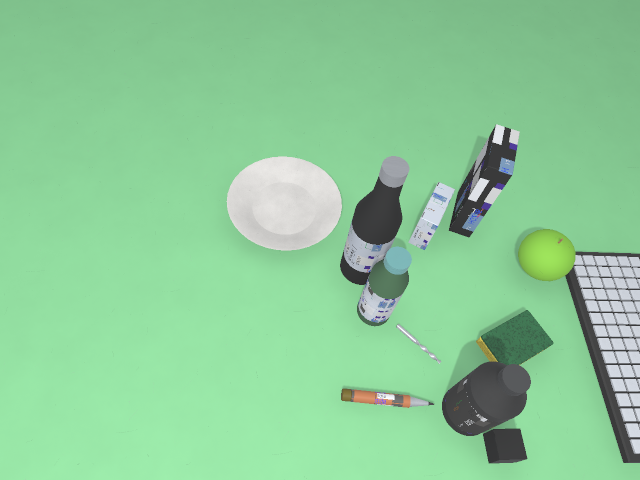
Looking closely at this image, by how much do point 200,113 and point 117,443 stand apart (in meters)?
0.537

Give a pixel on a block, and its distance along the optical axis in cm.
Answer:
(504,446), 58.2 cm

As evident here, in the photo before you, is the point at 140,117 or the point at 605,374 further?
the point at 140,117

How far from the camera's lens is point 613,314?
2.335 feet

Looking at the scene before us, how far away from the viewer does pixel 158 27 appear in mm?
959

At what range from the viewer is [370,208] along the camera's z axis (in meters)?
0.579

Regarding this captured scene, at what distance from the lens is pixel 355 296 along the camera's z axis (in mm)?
702

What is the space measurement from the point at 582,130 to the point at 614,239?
0.241m

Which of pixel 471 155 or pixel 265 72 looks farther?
pixel 265 72

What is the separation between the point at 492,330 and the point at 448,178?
0.281 metres

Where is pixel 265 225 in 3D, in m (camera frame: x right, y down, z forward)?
(-0.083, -0.022, 0.744)

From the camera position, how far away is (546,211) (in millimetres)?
816

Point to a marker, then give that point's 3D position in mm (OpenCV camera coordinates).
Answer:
(381, 398), at (77, 199, 616)

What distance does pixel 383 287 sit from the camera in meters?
0.587

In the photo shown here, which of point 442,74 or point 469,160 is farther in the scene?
point 442,74

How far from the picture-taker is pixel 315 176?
0.787 meters

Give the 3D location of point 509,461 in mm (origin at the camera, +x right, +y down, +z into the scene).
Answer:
(228, 267, 592)

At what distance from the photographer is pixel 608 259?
75.7 centimetres

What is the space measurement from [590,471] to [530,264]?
0.273 meters
